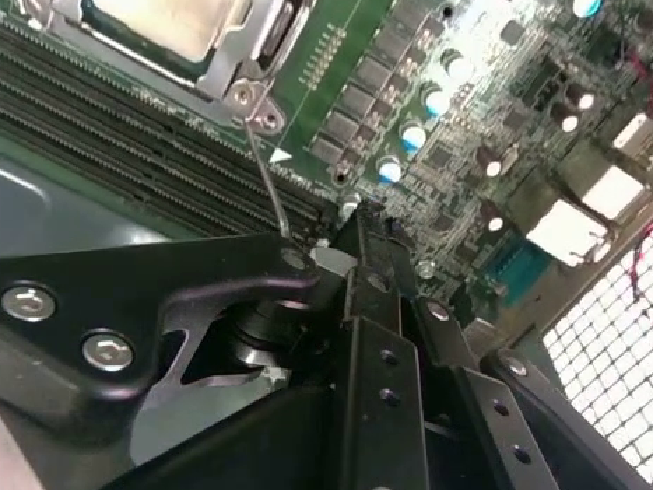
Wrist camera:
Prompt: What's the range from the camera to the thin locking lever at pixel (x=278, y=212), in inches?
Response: 8.2

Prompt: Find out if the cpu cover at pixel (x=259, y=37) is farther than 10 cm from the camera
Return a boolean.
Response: True

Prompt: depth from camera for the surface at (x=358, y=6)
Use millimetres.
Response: 178

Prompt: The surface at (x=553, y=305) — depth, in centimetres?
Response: 19.5

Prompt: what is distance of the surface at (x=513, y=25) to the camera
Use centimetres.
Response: 17.8

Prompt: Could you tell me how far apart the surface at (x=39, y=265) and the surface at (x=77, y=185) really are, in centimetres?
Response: 14.7

